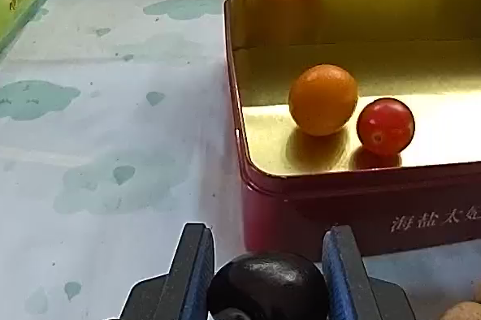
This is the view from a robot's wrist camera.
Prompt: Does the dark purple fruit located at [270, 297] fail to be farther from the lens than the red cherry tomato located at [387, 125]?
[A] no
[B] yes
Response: B

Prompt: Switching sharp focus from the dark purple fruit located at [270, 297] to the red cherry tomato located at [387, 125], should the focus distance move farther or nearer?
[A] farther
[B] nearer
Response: A

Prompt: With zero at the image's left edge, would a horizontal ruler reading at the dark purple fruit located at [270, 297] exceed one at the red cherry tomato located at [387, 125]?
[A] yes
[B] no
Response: B

